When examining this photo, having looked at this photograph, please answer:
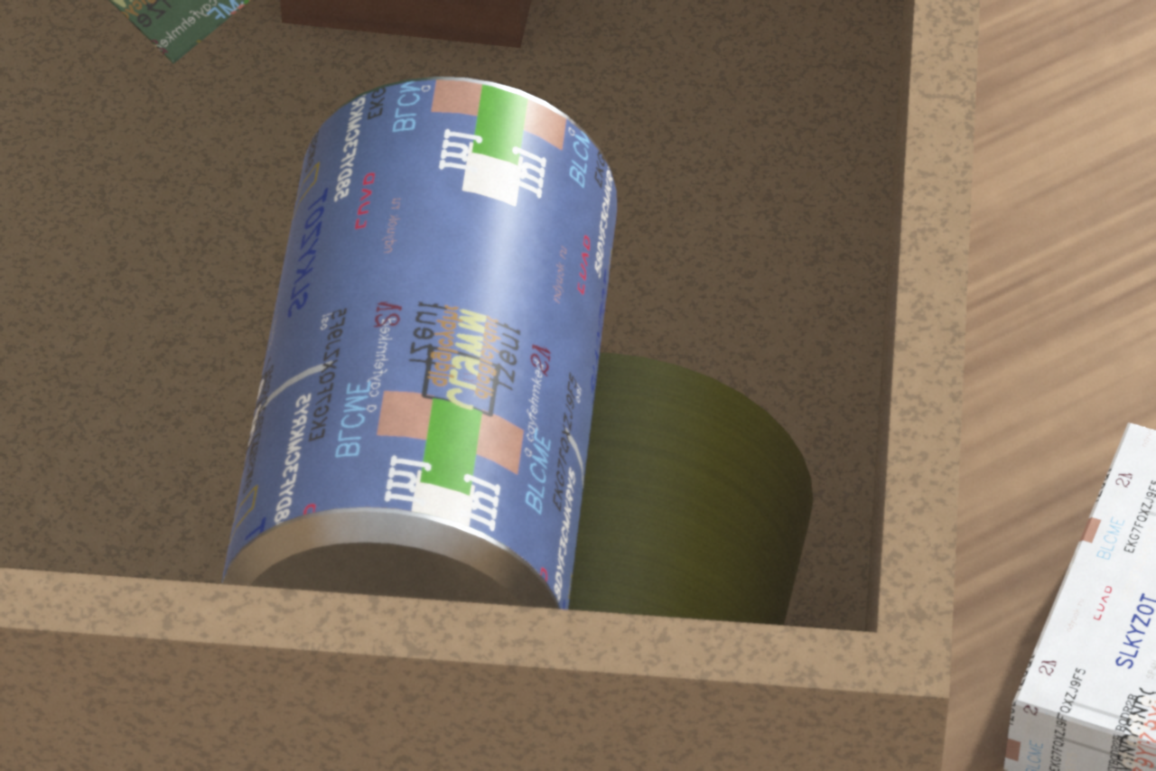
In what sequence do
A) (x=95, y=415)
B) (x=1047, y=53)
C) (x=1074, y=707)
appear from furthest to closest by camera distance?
(x=1047, y=53) > (x=95, y=415) > (x=1074, y=707)

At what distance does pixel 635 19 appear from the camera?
104.0cm

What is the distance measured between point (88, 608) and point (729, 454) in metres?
0.183

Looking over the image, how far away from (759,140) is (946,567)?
31.6 centimetres

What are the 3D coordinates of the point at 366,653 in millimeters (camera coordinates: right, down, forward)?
(-37, 46, 697)

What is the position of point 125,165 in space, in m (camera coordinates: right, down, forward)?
(-0.113, -0.055, 1.006)

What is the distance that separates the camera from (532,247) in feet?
2.608

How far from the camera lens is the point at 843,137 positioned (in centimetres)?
101.1

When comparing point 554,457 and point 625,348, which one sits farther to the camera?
point 625,348

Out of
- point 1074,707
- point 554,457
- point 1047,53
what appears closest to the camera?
point 554,457

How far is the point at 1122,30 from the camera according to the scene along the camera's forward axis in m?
1.041

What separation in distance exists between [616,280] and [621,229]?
0.055ft

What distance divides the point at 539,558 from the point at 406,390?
4.1cm

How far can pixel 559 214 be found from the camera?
2.643 feet

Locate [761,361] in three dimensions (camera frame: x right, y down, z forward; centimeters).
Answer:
(4.4, -0.6, 96.3)

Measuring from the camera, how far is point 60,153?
3.309 feet

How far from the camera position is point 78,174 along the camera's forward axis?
1.004 meters

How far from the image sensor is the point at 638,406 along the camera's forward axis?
839mm

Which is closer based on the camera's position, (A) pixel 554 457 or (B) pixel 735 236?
(A) pixel 554 457

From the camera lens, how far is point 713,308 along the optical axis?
0.974 m

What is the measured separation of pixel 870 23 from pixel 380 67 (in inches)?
4.98

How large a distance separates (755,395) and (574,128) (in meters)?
0.150

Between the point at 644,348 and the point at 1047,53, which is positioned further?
the point at 1047,53
